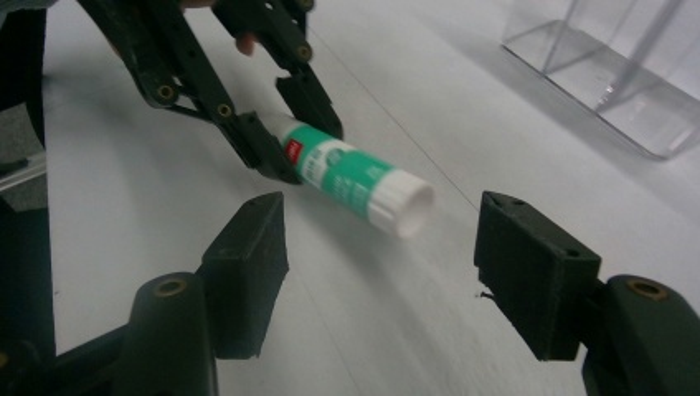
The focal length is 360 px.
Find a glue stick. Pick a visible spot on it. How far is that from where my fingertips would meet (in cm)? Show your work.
Where the fingertips would meet: at (377, 218), depth ≈ 11.2 cm
Glue stick: at (390, 197), depth ≈ 13.5 cm
Forward = object depth - fingertip depth = 13.5 - 11.2 = 2.3 cm
Right of the fingertips ≈ 0.7 cm
Down from the fingertips ≈ -0.7 cm
Distance = √(forward² + right² + down²) = √(2.3² + 0.7² + (-0.7)²) = 2.5 cm
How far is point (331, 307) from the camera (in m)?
0.161
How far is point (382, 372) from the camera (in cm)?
14.5
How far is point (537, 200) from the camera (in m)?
0.182
